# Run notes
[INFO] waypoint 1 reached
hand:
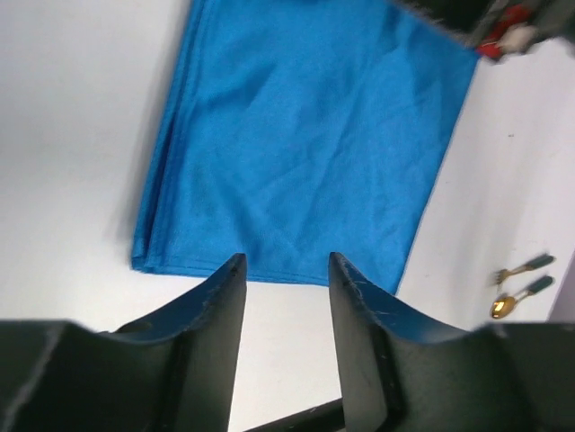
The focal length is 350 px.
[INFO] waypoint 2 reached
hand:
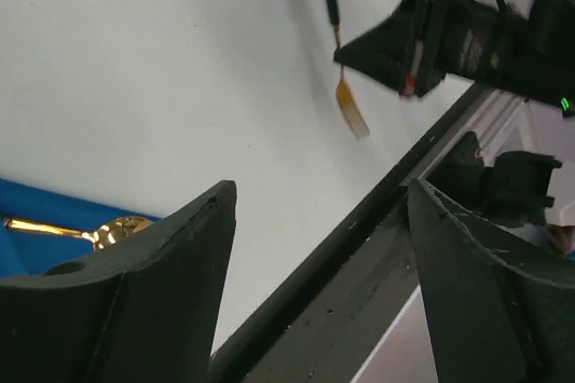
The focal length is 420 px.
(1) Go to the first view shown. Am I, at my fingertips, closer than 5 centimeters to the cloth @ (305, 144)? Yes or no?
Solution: No.
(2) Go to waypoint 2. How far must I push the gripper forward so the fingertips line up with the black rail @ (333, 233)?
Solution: ~13.3 centimeters.
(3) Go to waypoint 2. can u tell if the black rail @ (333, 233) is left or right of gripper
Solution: Right.
